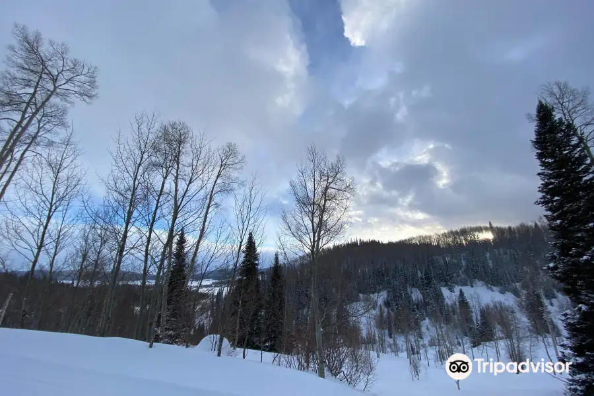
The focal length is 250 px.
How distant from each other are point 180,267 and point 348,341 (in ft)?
30.1

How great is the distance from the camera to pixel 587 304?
10328 millimetres

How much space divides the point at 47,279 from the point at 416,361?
41227 mm

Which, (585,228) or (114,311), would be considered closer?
(585,228)

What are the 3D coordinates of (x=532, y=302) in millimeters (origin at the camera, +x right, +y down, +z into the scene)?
(32198, 14275, 34406)

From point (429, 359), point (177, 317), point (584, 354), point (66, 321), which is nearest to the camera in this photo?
point (584, 354)

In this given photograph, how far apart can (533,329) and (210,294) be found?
164 ft

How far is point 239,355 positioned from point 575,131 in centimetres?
2406

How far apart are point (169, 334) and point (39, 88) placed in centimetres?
1684

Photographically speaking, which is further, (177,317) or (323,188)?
(177,317)

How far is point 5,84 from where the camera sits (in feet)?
32.7

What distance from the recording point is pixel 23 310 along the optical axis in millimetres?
11594

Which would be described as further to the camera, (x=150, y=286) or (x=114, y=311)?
(x=114, y=311)

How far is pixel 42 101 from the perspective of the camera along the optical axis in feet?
35.2

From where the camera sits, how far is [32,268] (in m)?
12.1

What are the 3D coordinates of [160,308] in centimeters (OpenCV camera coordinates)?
(-541, 438, 1000)

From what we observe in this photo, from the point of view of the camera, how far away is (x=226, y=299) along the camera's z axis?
12.7 metres

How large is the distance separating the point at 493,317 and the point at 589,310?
56.5 m

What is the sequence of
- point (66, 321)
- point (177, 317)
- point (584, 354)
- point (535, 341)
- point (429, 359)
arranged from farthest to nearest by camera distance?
1. point (429, 359)
2. point (535, 341)
3. point (66, 321)
4. point (177, 317)
5. point (584, 354)

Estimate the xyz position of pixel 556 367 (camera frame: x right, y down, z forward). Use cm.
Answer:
(1659, 1082, 1611)

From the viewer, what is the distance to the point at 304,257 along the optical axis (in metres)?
11.0

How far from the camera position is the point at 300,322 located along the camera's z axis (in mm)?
16500

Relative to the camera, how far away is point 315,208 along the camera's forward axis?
1122 cm
